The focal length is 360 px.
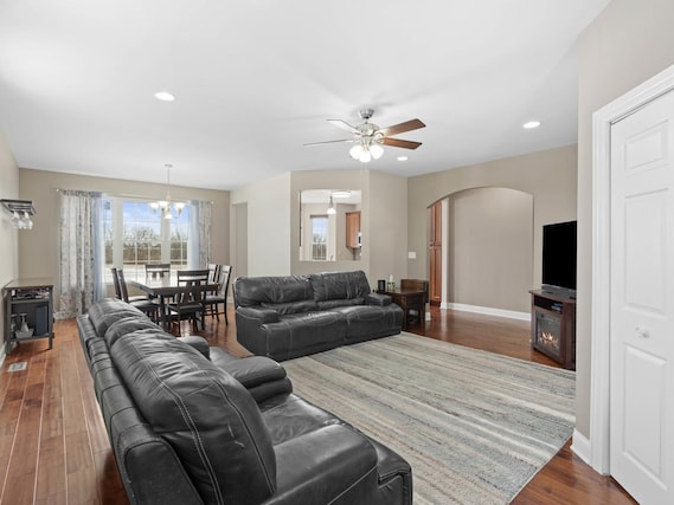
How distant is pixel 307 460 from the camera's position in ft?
3.93

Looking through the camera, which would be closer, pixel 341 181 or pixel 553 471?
pixel 553 471

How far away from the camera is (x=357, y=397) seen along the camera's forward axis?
10.3 ft

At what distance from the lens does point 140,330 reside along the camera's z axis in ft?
5.36

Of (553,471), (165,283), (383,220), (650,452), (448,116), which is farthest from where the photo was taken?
(383,220)

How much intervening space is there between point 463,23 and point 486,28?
179mm

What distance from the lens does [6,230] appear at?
4.60 m

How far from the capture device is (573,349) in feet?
13.0

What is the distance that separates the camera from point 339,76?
294cm

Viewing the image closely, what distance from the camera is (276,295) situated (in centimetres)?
482

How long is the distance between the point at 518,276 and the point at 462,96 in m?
4.36

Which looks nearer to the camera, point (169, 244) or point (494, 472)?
point (494, 472)

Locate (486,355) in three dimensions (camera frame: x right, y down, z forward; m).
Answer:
(1.78, 1.24, 4.40)

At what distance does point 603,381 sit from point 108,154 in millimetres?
6198

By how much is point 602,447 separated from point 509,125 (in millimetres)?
3346

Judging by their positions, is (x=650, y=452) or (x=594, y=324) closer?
(x=650, y=452)

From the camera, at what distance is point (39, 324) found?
4.55m

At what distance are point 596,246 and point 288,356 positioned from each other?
3147mm

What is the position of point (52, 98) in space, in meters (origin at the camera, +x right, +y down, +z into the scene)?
(-2.65, -1.44, 3.26)

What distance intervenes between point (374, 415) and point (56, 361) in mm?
3727

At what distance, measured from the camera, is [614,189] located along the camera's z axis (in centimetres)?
210

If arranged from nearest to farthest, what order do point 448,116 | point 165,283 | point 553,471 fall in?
point 553,471 < point 448,116 < point 165,283

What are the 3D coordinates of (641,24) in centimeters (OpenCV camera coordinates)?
(154, -116, 190)
